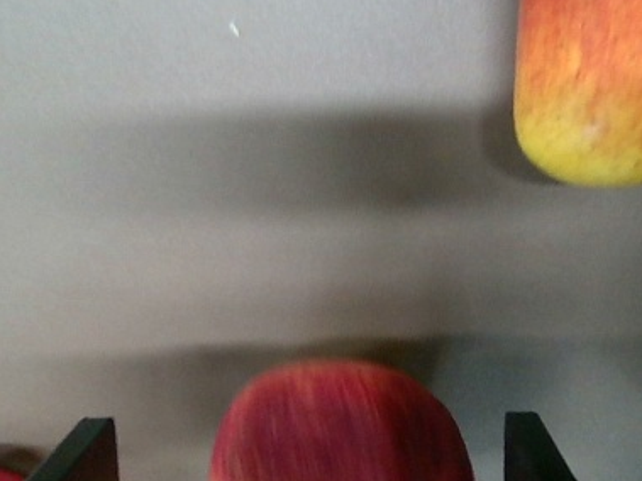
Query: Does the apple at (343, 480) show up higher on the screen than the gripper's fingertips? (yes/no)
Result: No
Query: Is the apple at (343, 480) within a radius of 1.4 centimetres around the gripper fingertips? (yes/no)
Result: No
